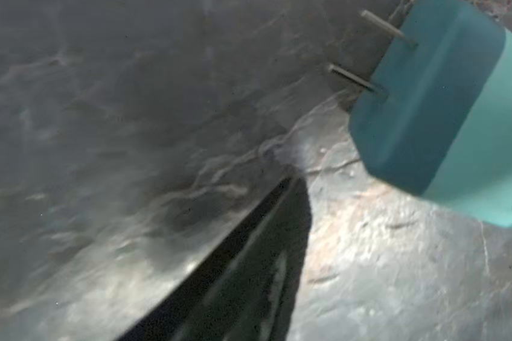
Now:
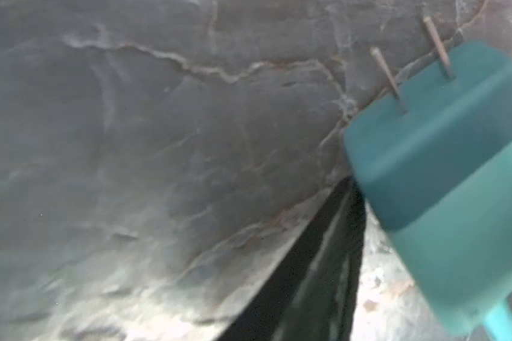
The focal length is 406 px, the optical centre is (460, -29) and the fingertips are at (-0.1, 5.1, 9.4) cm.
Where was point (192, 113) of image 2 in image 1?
out of view
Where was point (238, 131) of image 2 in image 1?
[318, 10]
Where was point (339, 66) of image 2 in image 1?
out of view
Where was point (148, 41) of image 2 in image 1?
out of view
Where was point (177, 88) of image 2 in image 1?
out of view
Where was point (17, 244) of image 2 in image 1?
[150, 114]
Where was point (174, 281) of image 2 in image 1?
[283, 140]
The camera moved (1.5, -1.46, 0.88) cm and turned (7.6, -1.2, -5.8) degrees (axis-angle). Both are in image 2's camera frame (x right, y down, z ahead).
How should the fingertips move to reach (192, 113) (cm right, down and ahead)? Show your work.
Same point in image 1: out of view, so can't triangulate
Depth ≈ 8.6 cm
Right of the camera ≈ -5.7 cm
Down from the camera ≈ 2.8 cm
Offset = (right, down, depth) - fingertips = (-5.7, 2.8, 8.6) - (-0.1, 5.1, 9.4) = (-5.6, -2.3, -0.8) cm
If I closed now, would that point be between the fingertips? no
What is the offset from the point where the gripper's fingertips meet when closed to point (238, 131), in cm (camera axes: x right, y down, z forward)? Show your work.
Same point in image 1: (318, 10)
Lens distortion: small, but non-square pixels can throw off triangulation
Depth ≈ 9.0 cm
Right of the camera ≈ -5.0 cm
Down from the camera ≈ 3.3 cm
Offset = (right, down, depth) - fingertips = (-5.0, 3.3, 9.0) - (-0.1, 5.1, 9.4) = (-4.9, -1.8, -0.4) cm
If I closed now, would that point be between the fingertips? maybe
